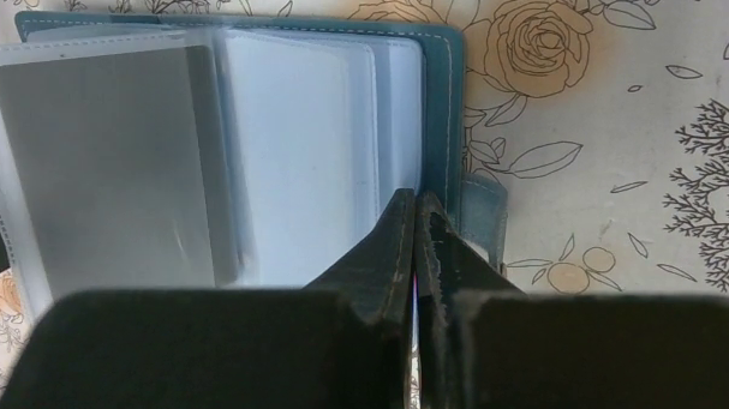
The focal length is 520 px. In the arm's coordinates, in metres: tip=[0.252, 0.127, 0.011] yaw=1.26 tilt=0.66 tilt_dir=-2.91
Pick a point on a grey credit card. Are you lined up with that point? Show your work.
Grey credit card: at (112, 116)
Spot straight below the gripper: (426, 191)
Error right in the picture ~ -0.084 m
Error up in the picture ~ 0.025 m
Picture right, in the arm's axes = (cos(yaw), sin(yaw)) = (cos(1.26), sin(1.26)) = (0.306, 0.952)
Picture up, in the arm's axes = (-sin(yaw), cos(yaw)) = (-0.952, 0.306)
Move = error right * picture right + error up * picture up = -0.084 * (0.306, 0.952) + 0.025 * (-0.952, 0.306) = (-0.050, -0.072) m
Goal = tip + move = (0.252, 0.127) + (-0.050, -0.072) = (0.202, 0.055) m
Distance to move = sqrt((-0.050)**2 + (-0.072)**2) = 0.088 m
Lined up (within 0.02 m)? 0.088 >= 0.02, so no
